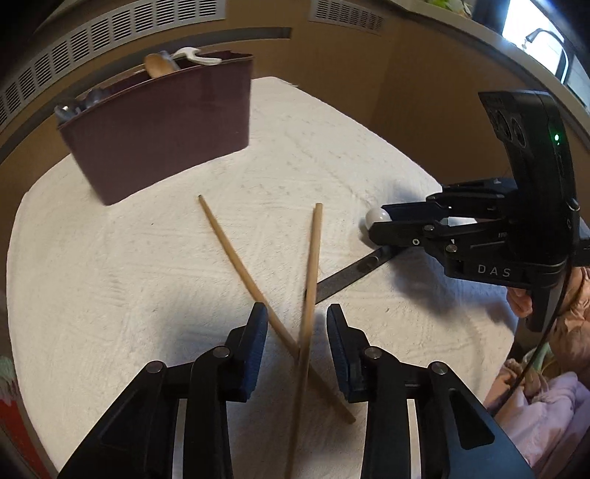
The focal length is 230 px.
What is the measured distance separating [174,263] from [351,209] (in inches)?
6.10

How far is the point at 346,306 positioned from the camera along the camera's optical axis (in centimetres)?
15.0

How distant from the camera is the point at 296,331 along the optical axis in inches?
5.45

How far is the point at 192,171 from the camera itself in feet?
0.671

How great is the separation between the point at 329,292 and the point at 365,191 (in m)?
0.115

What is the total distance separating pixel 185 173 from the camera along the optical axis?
20.2 centimetres

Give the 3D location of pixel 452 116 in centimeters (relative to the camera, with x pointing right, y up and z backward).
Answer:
(48.4, 41.0, -48.9)

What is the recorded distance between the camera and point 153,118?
140 mm

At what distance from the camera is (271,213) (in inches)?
7.29

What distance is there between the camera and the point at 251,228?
175 millimetres

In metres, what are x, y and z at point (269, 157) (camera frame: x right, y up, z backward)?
(-0.028, 0.096, -0.224)

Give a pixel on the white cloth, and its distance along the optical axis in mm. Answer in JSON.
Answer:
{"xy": [111, 276], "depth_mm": 138}

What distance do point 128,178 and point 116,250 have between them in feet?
0.234

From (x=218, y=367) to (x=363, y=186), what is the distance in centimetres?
20.4

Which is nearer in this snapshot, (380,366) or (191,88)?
(380,366)

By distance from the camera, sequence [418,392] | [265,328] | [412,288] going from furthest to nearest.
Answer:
[412,288] → [265,328] → [418,392]

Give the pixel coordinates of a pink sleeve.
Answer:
(535, 405)

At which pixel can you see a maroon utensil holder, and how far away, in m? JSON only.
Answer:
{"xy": [166, 125], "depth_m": 0.153}

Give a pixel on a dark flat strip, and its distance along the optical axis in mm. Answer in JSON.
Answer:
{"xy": [354, 271], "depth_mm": 163}

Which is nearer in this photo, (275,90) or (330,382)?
(330,382)

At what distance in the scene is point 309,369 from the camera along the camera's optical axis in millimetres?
126
